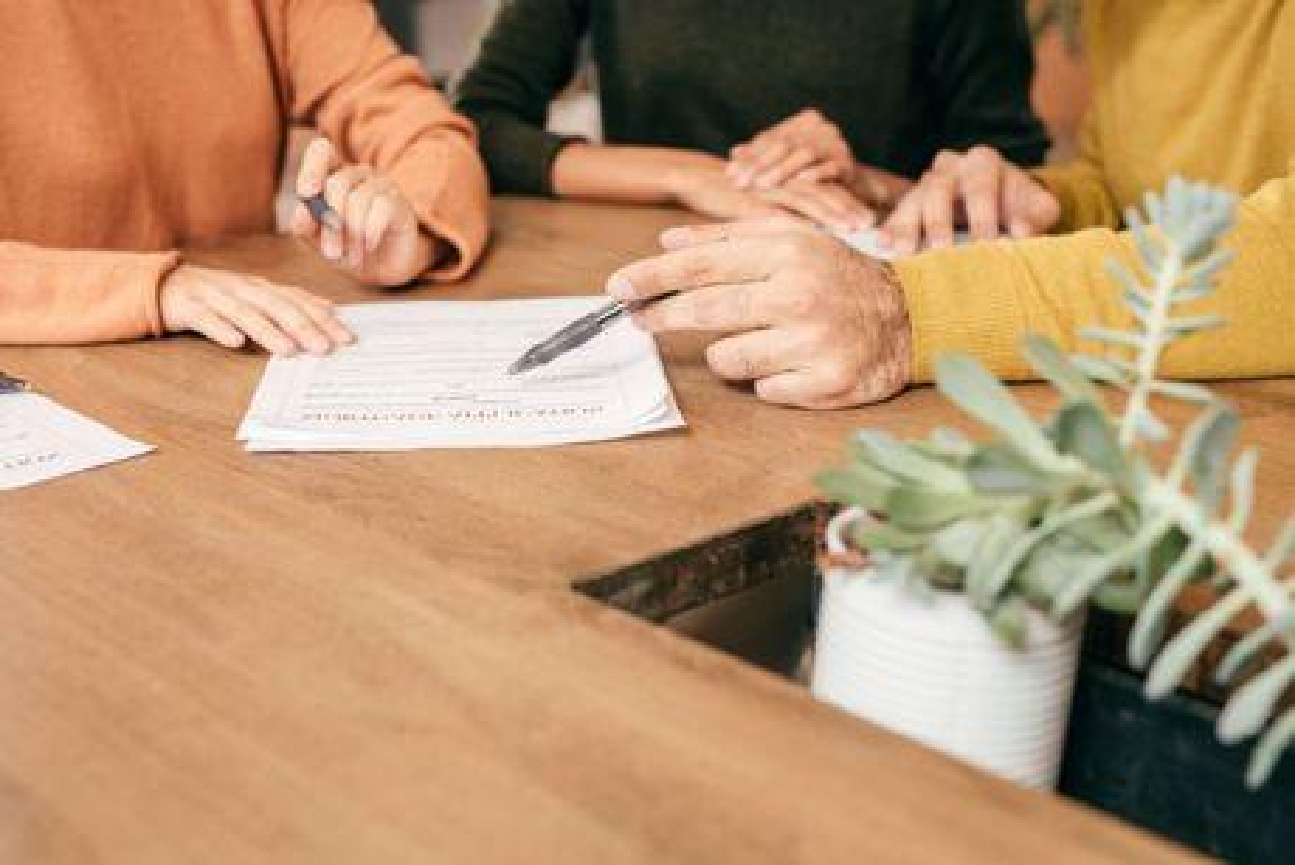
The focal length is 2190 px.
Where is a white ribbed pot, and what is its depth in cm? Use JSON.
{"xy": [944, 671], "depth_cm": 84.1}
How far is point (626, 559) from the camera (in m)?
0.939
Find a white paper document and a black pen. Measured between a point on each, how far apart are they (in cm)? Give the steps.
White paper document: at (460, 381), depth ≈ 114.1 cm
Black pen: at (578, 333), depth ≈ 115.7 cm
Offset in the image plane ≈ 6.6 cm
Depth offset = 115.7 − 114.1 = 1.6 cm
Straight-line distance = √(offset in the image plane² + depth offset²) = √(6.6² + 1.6²) = 6.8 cm
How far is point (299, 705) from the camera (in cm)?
83.5
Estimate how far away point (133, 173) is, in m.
1.509
